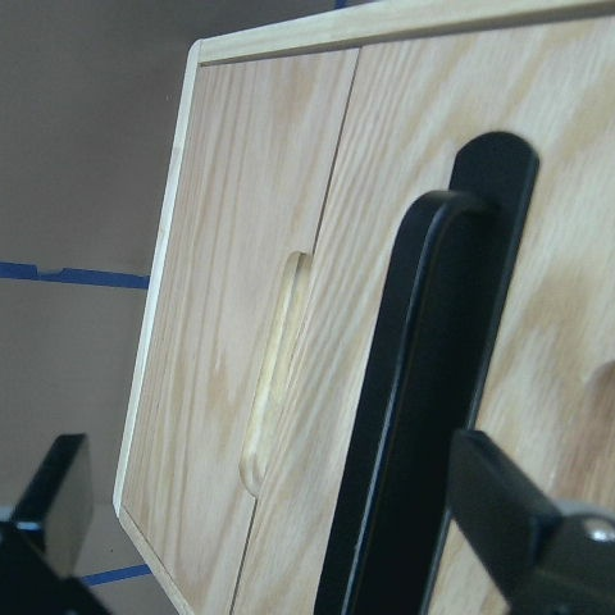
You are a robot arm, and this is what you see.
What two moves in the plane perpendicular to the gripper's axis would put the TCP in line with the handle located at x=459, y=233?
5.9 centimetres right, 5.4 centimetres up.
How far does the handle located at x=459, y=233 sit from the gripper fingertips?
8.8 centimetres.
